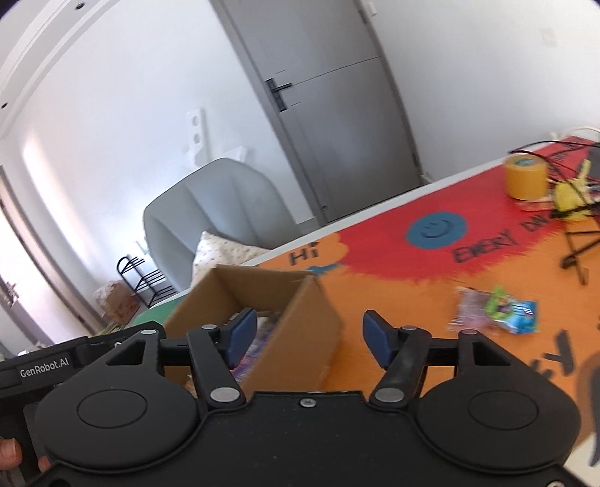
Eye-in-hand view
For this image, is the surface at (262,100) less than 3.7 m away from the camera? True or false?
True.
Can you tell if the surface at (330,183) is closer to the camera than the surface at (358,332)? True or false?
False.
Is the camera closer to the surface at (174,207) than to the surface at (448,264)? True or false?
False.
